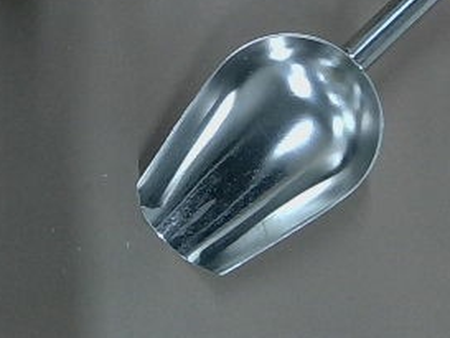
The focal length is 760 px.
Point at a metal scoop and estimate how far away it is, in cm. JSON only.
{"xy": [277, 139], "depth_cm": 42.1}
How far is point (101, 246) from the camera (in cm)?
44.3
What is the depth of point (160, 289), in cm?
44.1
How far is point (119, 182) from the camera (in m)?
0.45
